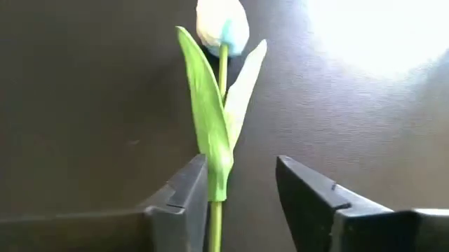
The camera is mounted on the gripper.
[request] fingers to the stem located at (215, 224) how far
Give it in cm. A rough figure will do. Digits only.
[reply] 3
